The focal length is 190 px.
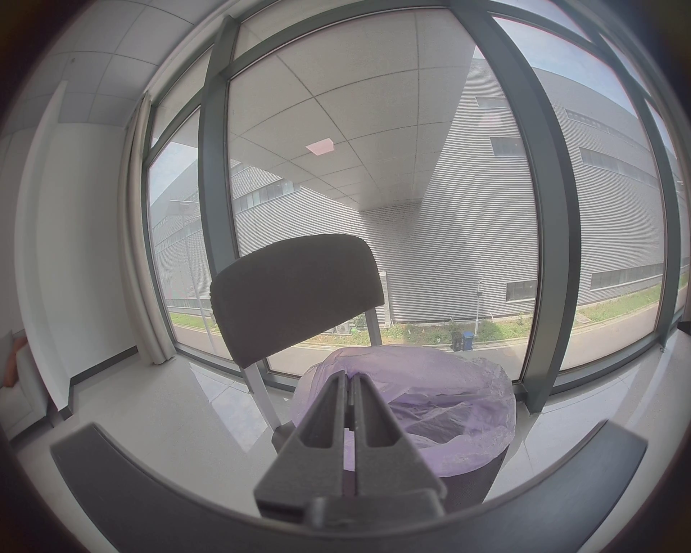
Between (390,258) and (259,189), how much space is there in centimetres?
71.8

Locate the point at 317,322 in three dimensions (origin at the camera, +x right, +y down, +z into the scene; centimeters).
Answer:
(-6.0, 9.4, 38.0)

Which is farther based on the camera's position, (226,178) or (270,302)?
(226,178)

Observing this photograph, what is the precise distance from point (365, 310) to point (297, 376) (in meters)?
0.810

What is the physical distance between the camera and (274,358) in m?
1.056

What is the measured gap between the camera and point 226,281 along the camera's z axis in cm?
28.0

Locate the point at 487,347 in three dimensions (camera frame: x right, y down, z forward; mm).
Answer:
(609, 305, 657)

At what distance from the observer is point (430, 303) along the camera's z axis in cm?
70.6

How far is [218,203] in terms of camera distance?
823 mm

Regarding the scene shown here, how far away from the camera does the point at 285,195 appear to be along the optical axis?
796 millimetres

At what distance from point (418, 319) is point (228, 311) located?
68.5 centimetres

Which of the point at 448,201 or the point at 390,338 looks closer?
the point at 448,201

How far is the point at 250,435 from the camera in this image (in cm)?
64.6

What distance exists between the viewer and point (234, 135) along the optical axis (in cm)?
79.6

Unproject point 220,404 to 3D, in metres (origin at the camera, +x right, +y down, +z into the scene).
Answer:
(-0.739, 0.749, 0.827)

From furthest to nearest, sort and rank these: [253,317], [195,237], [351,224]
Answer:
[195,237] > [351,224] > [253,317]

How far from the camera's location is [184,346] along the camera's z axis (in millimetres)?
1457

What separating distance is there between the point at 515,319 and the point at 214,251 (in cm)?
141.2

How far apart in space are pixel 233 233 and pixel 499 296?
130.0 cm

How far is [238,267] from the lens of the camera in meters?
0.296

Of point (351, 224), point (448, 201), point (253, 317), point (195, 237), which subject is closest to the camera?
point (253, 317)

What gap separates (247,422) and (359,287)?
36.57 inches
